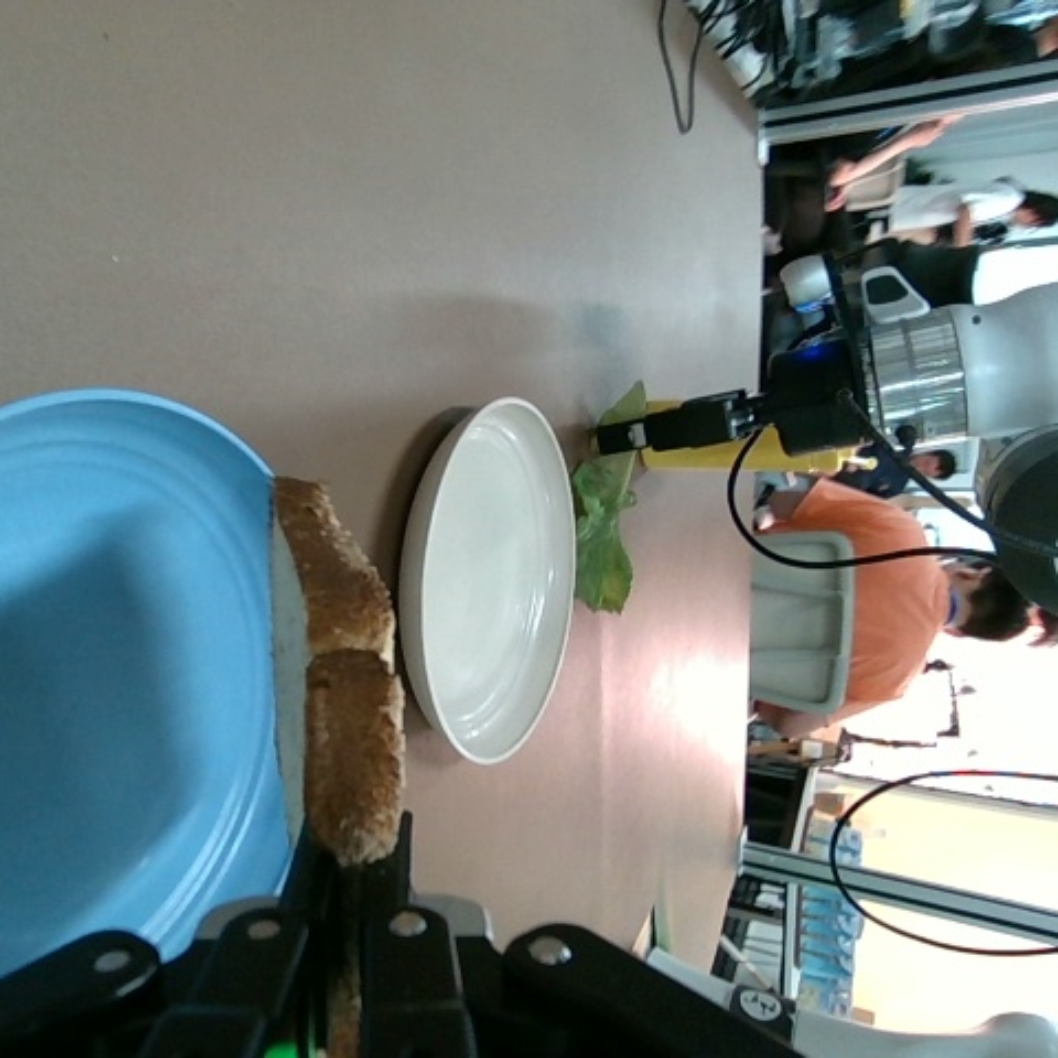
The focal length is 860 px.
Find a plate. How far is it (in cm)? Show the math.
Pixel: (490, 534)
Opposite edges: (487, 406), (487, 761)
Span in the image = 761 − 406 = 355 px
Physical span ≈ 19.7 cm
Depth = focal length × physical span / span in the image = 860 × 19.7 / 355 = 47.7 cm
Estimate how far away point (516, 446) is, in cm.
50.7
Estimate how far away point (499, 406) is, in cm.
45.9
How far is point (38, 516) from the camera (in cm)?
23.7
